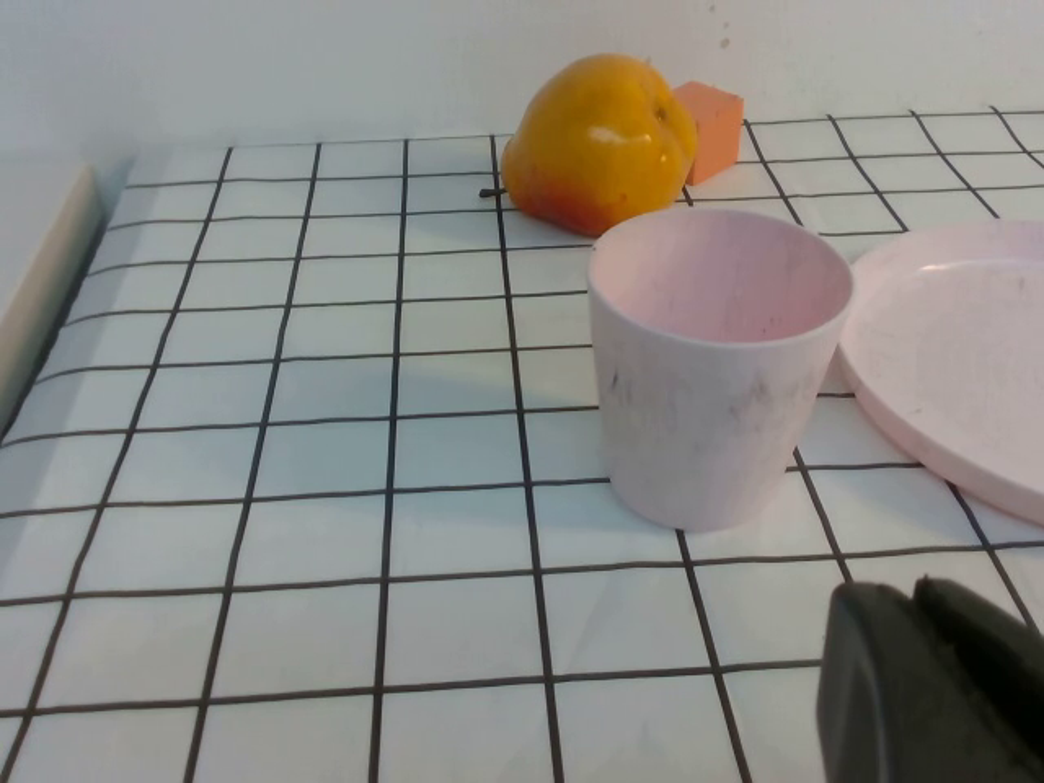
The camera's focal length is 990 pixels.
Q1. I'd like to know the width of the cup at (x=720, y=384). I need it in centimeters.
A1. ~6.8 cm.

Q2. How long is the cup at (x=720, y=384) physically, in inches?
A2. ~4.1 in.

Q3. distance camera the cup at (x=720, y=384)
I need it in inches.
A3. ~10.7 in.

